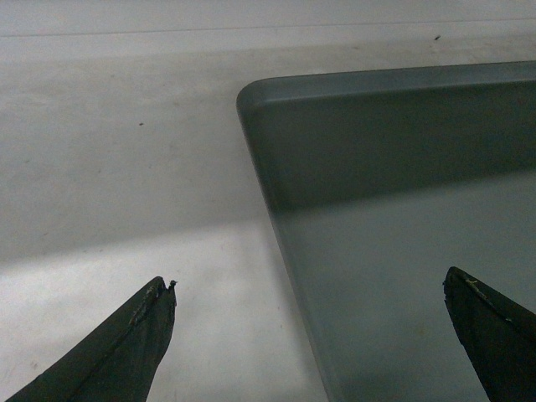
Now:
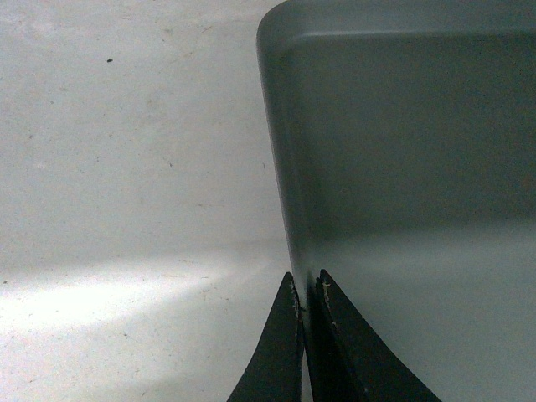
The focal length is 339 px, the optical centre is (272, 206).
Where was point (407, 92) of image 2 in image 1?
[337, 140]
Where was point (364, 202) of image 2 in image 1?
[316, 204]
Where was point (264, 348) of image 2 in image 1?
on the gripper
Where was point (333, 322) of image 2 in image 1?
on the gripper
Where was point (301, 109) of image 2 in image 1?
[271, 155]
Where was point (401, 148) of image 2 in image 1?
[336, 173]
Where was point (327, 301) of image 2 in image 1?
on the gripper
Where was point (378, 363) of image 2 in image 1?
on the gripper
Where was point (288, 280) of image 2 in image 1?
on the gripper
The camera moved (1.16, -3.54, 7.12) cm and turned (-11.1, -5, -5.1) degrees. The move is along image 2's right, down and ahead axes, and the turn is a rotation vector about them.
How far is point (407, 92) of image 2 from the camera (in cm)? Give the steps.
Same point in image 1: (337, 140)
Lens distortion: small
With the camera's turn undone = (337, 140) rotated by (11.1, 5, 5.1) degrees = (382, 74)
Disparity in x = 382 - 407 = -25 px
Pixels from centre = 382 - 272 = 110 px
Depth = (focal length * move right - pixels from centre * move ahead) / disparity = (339 * 1.16 - 110 * 7.12) / (-25) = (393.24 - 783.2) / (-25) = -389.96 / (-25) = 15.6 cm
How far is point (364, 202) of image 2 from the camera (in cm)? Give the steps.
Same point in image 1: (316, 204)
Lens distortion: small
With the camera's turn undone = (316, 204) rotated by (11.1, 5, 5.1) degrees = (351, 142)
Disparity in y = 142 - 202 = -60 px
Pixels from centre = 142 - 206 = -64 px
Depth = (focal length * move down - pixels from centre * move ahead) / disparity = (339 * (-3.54) - (-64) * 7.12) / (-60) = (-1200.06 - (-455.68)) / (-60) = -744.38 / (-60) = 12.4 cm
